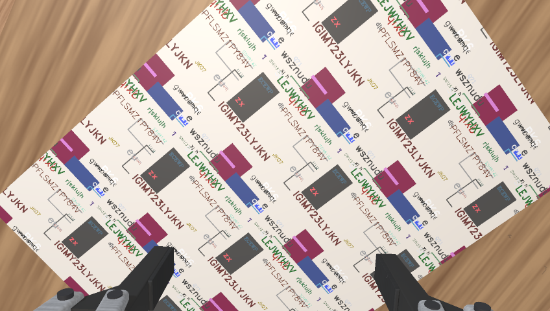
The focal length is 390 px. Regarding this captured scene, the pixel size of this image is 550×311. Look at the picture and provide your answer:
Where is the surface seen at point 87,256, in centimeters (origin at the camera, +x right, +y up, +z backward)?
(-12.1, -6.6, -25.2)

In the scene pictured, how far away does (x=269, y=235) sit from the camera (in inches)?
9.65

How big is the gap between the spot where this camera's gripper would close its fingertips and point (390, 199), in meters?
0.11

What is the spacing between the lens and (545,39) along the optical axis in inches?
8.50

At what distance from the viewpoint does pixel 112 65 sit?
0.741ft

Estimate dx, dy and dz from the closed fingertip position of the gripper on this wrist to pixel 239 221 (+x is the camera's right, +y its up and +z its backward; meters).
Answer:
(-0.022, 0.002, -0.084)

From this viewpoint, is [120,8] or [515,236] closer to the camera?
[120,8]

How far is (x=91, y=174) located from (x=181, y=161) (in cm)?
5.7

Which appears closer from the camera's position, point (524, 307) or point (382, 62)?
point (382, 62)

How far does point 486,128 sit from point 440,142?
27mm

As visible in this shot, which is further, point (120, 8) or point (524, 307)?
point (524, 307)

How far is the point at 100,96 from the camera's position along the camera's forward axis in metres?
0.23

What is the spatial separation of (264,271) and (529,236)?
166 millimetres

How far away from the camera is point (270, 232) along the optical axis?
24.5 cm

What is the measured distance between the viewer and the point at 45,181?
24.2 centimetres

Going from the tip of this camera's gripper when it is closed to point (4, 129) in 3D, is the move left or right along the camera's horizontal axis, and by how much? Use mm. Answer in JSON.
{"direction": "left", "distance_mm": 163}

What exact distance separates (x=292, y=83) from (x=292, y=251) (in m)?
0.10

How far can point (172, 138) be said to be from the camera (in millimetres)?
234

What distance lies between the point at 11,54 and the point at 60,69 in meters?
0.03

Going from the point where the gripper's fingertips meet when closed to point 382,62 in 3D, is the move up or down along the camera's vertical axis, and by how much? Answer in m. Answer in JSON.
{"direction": "up", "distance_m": 0.097}

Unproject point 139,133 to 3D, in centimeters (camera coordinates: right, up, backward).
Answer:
(-8.1, 1.3, -23.4)

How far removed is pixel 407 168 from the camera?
233 mm

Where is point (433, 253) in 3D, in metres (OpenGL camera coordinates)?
(0.099, -0.062, -0.244)

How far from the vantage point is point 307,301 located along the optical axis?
25.4cm

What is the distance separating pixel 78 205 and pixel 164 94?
0.298ft
